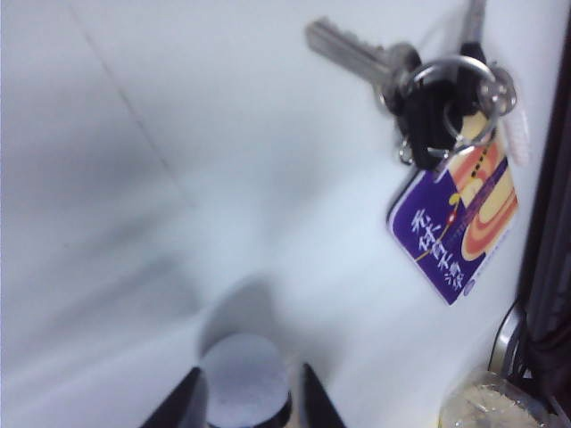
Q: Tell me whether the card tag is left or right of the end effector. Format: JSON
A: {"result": "right"}
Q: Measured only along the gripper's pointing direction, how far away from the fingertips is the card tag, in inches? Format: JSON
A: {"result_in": 4}
